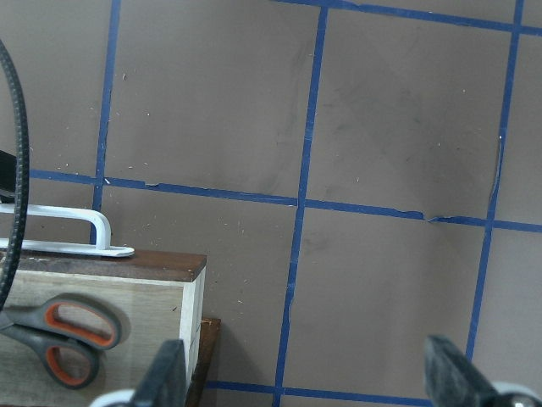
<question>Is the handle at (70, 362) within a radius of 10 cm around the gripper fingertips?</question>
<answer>no</answer>
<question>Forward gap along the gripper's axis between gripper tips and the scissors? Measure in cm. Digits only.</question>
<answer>17.7</answer>
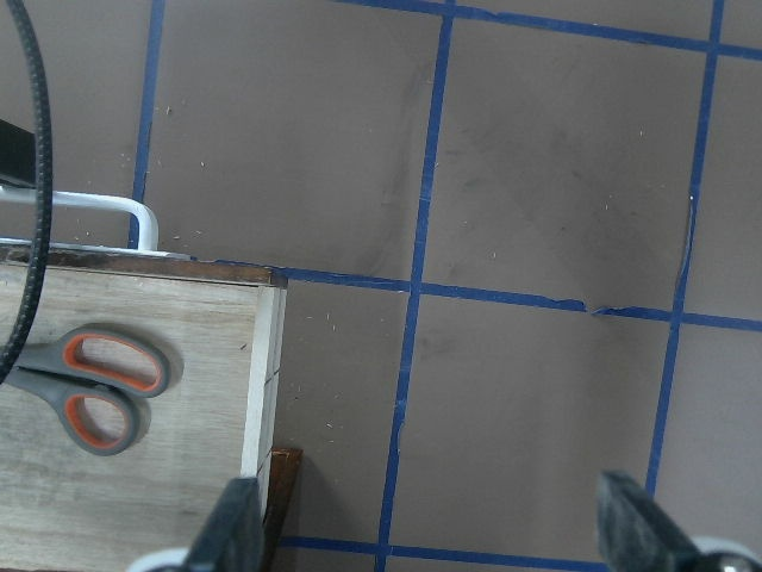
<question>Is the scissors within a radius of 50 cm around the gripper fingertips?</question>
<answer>yes</answer>
